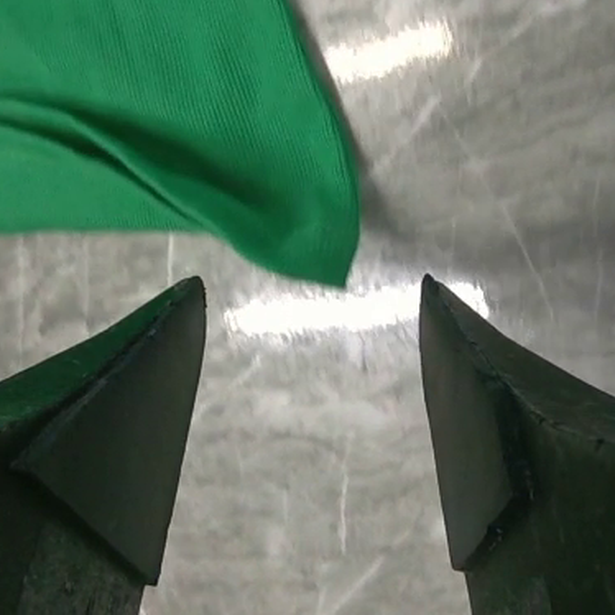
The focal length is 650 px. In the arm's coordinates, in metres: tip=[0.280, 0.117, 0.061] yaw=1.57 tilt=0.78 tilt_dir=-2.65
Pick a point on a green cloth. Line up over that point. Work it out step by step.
Green cloth: at (46, 38)
Spot straight below the gripper: (390, 247)
Gap right in the image ≈ -0.125 m
Gap up in the image ≈ 0.065 m
Image right, in the arm's axes = (cos(yaw), sin(yaw)) = (cos(1.57), sin(1.57)) = (0.001, 1.000)
Image up, in the arm's axes = (-sin(yaw), cos(yaw)) = (-1.000, 0.001)
Move = gap right × image right + gap up × image up = -0.125 × (0.001, 1.000) + 0.065 × (-1.000, 0.001) = (-0.065, -0.125) m
Target = tip + move = (0.280, 0.117) + (-0.065, -0.125) = (0.215, -0.008) m
Length of the move = √((-0.065)² + (-0.125)²) = 0.141 m
Lined up to begin with (within 0.02 m)? 0.141 ≥ 0.02, so no
